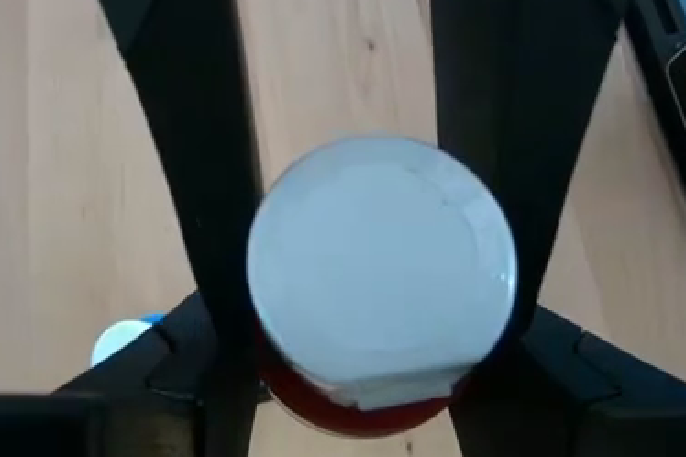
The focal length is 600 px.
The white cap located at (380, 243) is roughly 2.7 cm across.
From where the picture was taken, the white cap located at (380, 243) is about 5.8 cm away.
